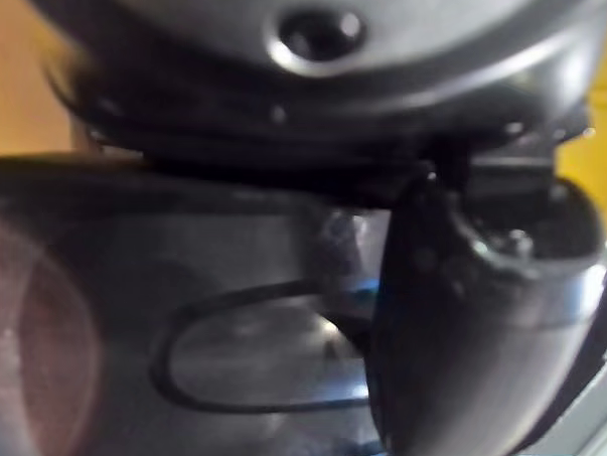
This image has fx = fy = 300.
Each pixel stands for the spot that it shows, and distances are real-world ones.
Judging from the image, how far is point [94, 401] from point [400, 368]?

Straight line: 8.4 centimetres.

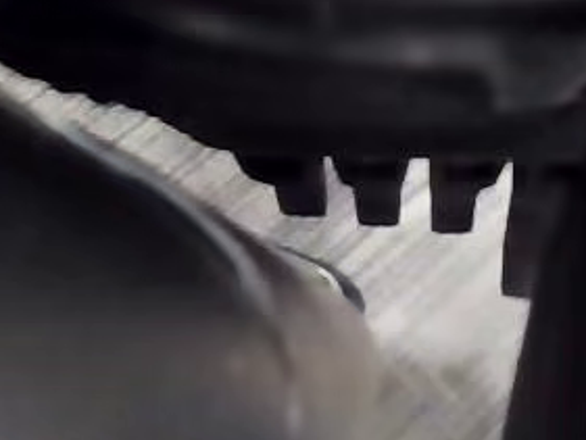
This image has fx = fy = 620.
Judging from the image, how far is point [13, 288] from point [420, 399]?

Straight line: 54.9 centimetres.

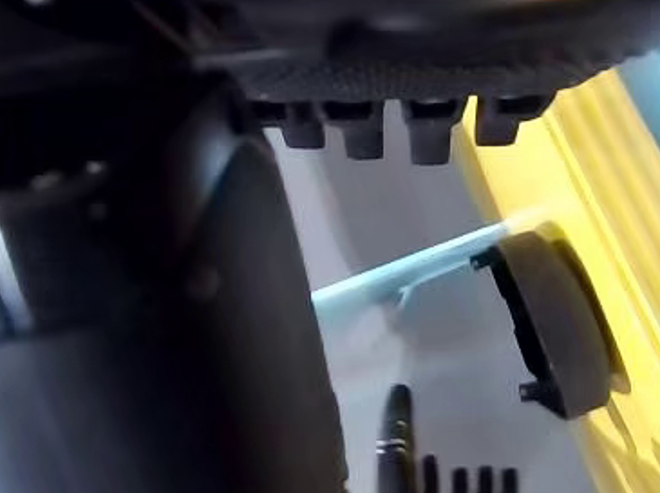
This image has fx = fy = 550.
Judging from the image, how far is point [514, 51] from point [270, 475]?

Straight line: 5.8 centimetres.

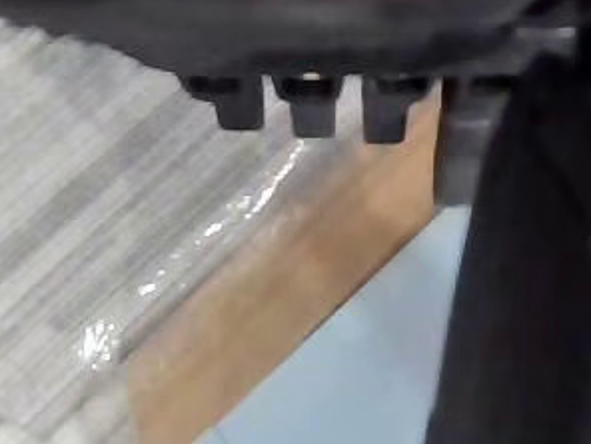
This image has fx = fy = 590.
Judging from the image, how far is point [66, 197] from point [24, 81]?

Straight line: 12.6 centimetres.

